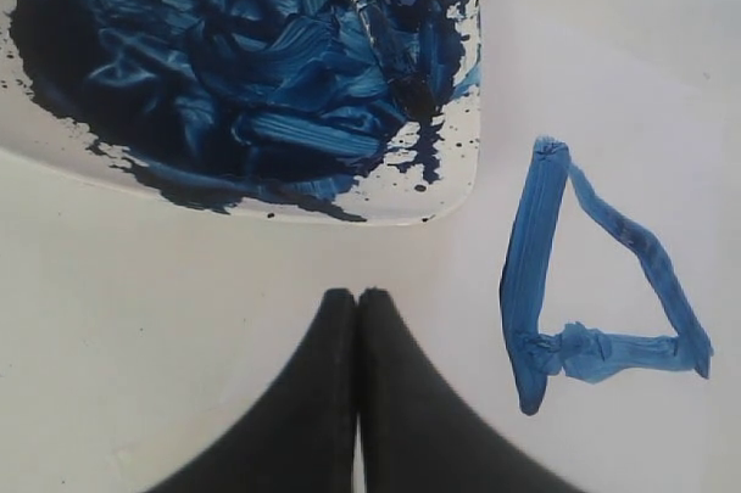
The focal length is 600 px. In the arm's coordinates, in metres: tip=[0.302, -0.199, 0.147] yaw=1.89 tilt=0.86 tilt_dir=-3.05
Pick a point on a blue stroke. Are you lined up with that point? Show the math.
Blue stroke: at (590, 353)
Going straight down, the gripper lands at: (269, 407)
Error right in the image: about 0.148 m
Error up in the image: about 0.027 m
Image right, in the arm's axes = (cos(yaw), sin(yaw)) = (cos(1.89), sin(1.89)) = (-0.314, 0.949)
Image up, in the arm's axes = (-sin(yaw), cos(yaw)) = (-0.949, -0.314)
Move = error right * image right + error up * image up = 0.148 * (-0.314, 0.949) + 0.027 * (-0.949, -0.314) = (-0.072, 0.132) m
Goal = tip + move = (0.302, -0.199) + (-0.072, 0.132) = (0.230, -0.067) m
Distance to move = sqrt((-0.072)^2 + 0.132^2) = 0.150 m
Lined up (within 0.02 m)? 0.150 >= 0.02, so no
